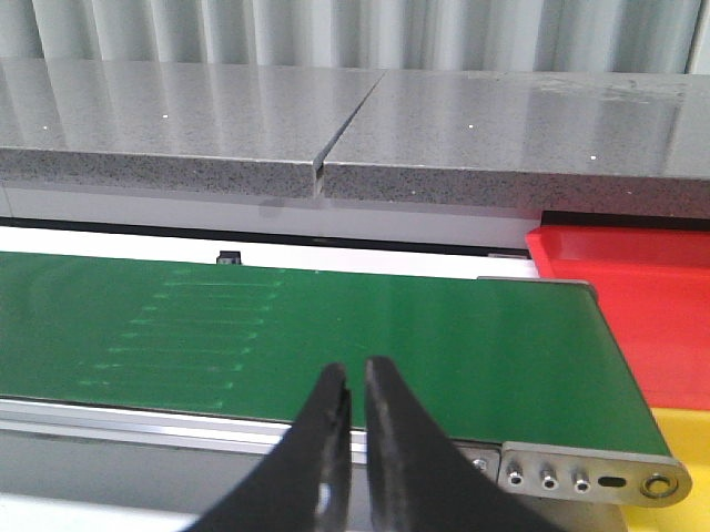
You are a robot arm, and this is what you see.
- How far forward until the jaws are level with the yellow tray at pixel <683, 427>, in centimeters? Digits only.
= 16.8
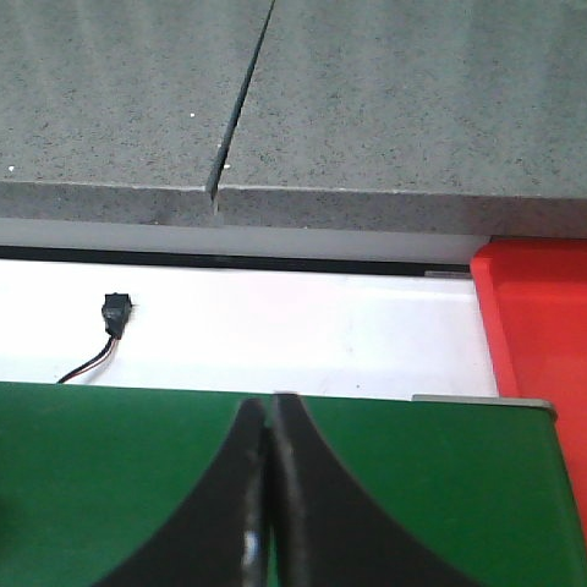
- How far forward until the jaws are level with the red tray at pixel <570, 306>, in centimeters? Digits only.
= 34.7
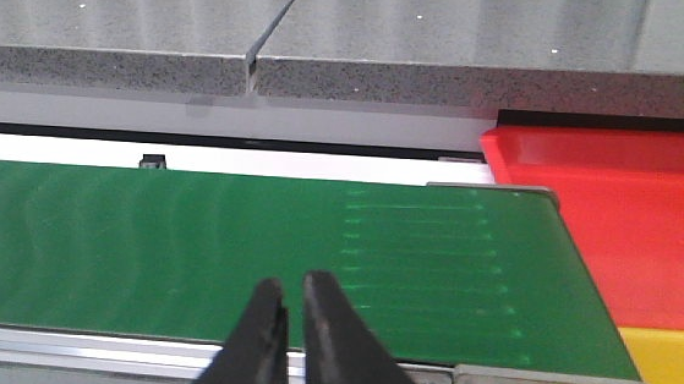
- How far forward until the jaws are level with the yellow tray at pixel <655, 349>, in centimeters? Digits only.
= 16.8
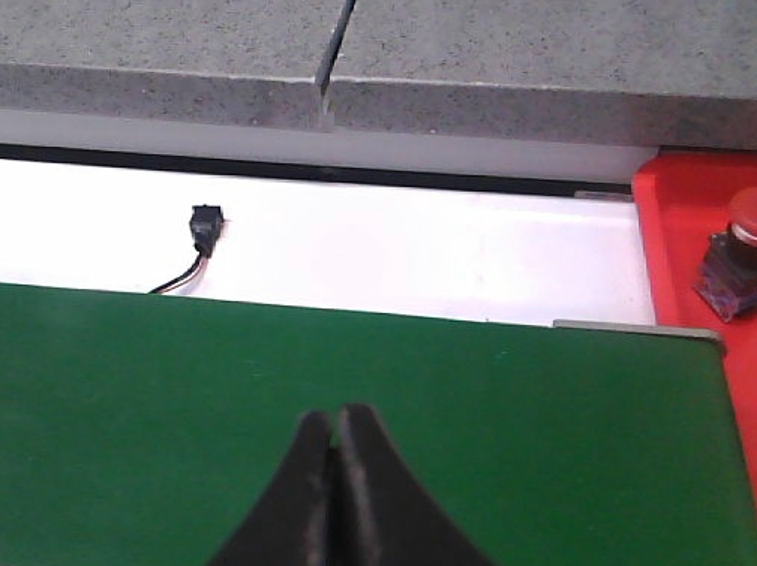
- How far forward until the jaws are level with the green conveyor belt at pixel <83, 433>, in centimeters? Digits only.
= 19.2
